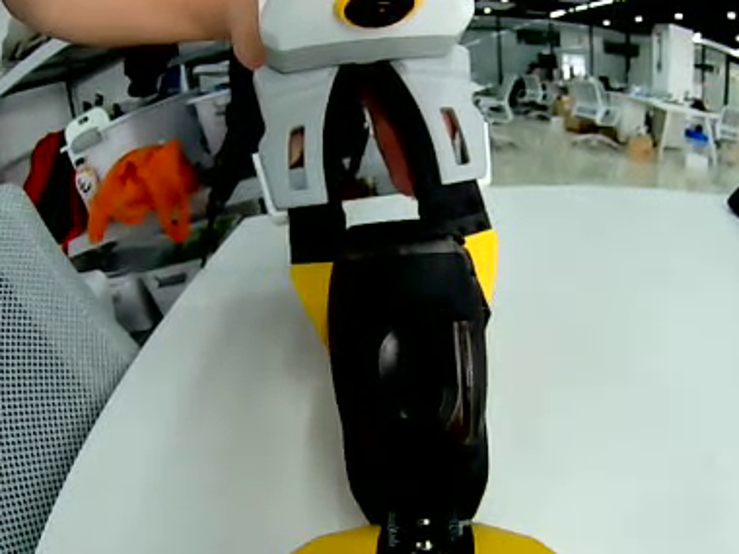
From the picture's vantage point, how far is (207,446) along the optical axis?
0.175 meters

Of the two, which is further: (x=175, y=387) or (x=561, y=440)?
(x=175, y=387)

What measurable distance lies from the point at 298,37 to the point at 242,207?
0.999 meters

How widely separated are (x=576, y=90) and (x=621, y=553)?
5090 millimetres

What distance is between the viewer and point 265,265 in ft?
1.148

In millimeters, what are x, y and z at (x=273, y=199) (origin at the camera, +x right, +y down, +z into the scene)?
(-39, -32, 163)

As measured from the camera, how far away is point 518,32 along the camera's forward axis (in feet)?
14.777

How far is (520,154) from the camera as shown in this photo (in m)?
3.394

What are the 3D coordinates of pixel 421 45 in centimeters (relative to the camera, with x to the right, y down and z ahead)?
(1.6, -8.7, 13.6)

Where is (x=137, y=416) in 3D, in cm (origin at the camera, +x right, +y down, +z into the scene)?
(-13.5, 7.4, 19.7)

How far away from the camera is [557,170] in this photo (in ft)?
9.637

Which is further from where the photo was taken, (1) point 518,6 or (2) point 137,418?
(1) point 518,6

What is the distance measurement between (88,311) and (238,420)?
0.489 ft

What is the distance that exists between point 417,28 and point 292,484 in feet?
0.580

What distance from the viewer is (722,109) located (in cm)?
330.5

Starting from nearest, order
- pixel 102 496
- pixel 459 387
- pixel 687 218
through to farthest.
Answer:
1. pixel 459 387
2. pixel 102 496
3. pixel 687 218

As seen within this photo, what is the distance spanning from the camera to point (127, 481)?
6.17 inches

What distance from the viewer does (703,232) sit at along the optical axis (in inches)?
12.34

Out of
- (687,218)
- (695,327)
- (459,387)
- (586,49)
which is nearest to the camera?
(459,387)

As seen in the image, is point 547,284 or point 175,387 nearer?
point 175,387

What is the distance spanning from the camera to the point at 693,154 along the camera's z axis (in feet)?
10.451

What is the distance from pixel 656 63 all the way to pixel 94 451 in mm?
5881

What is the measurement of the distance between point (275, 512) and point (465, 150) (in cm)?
16.6
